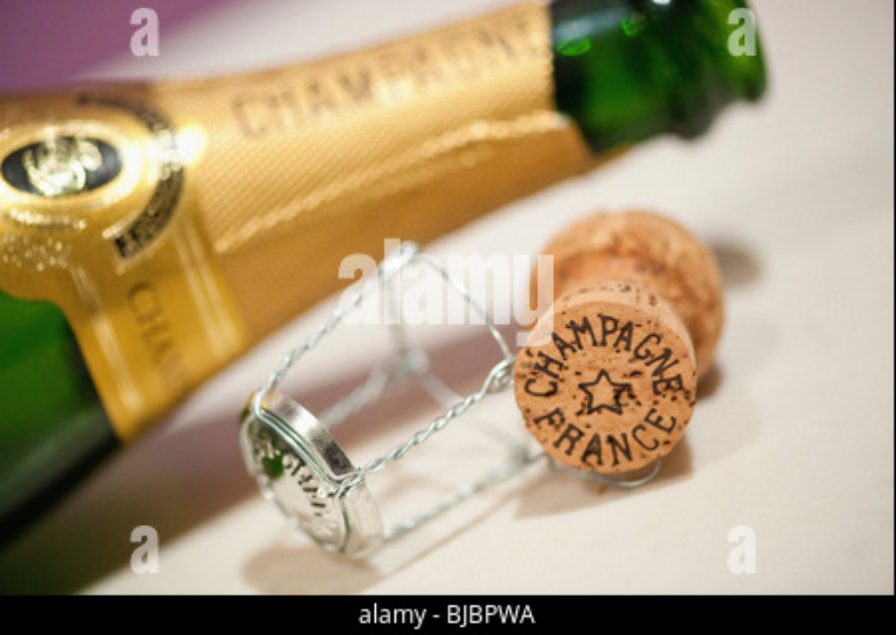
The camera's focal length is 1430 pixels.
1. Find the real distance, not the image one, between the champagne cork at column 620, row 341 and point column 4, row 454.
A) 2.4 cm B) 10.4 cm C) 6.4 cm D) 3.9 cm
B
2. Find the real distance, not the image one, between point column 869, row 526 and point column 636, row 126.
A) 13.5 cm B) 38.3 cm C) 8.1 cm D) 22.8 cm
C
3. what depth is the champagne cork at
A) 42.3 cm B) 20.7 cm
B
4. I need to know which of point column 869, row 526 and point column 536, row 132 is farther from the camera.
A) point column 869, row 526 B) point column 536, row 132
B
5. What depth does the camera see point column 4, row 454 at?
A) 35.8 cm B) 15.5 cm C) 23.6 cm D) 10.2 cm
C
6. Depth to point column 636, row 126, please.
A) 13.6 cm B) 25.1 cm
B
